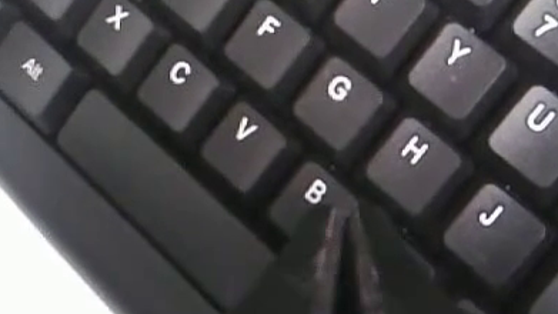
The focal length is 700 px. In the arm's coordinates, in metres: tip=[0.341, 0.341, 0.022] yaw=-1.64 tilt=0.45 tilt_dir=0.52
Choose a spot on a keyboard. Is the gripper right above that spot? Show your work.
Keyboard: pixel (204, 12)
Spot straight below the gripper: (364, 273)
Offset right in the image ≈ -0.035 m
Offset up in the image ≈ 0.051 m
Image right, in the arm's axes = (cos(yaw), sin(yaw)) = (cos(-1.64), sin(-1.64)) = (-0.069, -0.998)
Image up, in the arm's axes = (-sin(yaw), cos(yaw)) = (0.998, -0.069)
Move = offset right × image right + offset up × image up = -0.035 × (-0.069, -0.998) + 0.051 × (0.998, -0.069) = (0.053, 0.031) m
Target = tip + move = (0.341, 0.341) + (0.053, 0.031) = (0.394, 0.372) m
Length of the move = √(0.053² + 0.031²) = 0.061 m
Lined up (within 0.02 m)? 0.061 ≥ 0.02, so no
